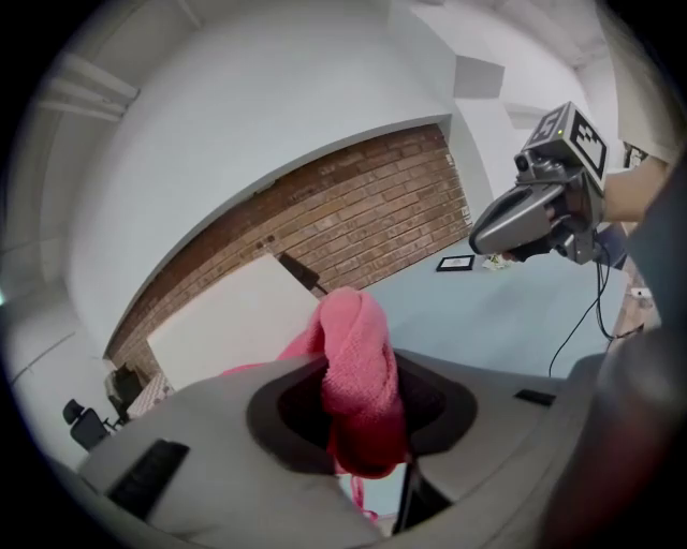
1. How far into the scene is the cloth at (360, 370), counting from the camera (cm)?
approximately 8.3 cm
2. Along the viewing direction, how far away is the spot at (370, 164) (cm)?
approximately 67.7 cm
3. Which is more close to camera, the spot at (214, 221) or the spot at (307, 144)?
the spot at (307, 144)
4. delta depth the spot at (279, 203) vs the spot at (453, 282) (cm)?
approximately 14.5 cm
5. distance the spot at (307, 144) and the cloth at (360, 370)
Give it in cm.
approximately 71.7 cm
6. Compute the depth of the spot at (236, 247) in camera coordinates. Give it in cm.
approximately 70.5 cm
